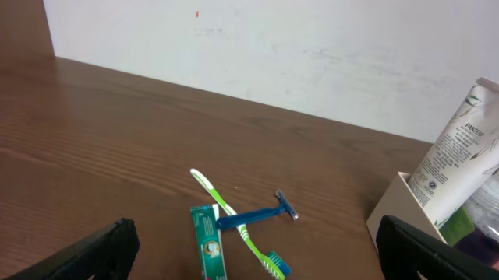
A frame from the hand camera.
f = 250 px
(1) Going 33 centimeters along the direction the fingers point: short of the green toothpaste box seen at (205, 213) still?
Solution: No.
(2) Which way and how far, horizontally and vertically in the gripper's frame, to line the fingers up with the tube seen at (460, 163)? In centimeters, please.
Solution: To line the gripper up with the tube seen at (460, 163) in its own frame, it should move 20.1 centimeters right and 5.4 centimeters down.
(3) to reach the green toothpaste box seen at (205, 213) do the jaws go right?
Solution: No.
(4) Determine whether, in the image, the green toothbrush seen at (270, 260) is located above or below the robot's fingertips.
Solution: The green toothbrush seen at (270, 260) appears below the robot's fingertips in the image.
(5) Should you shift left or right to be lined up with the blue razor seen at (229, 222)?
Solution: From what I can see, left.
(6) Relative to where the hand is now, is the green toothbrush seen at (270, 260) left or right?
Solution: Right, that's it.
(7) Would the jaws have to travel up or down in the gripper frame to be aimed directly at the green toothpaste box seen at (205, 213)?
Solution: Go down.
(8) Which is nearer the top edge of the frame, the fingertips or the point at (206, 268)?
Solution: The fingertips are closer to the top edge than the point at (206, 268).
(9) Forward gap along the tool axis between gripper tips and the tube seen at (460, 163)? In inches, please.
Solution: About 5.4 inches.
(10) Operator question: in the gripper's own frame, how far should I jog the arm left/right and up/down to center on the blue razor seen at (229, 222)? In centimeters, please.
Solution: Move the gripper 2.4 centimeters left and 13.6 centimeters down.
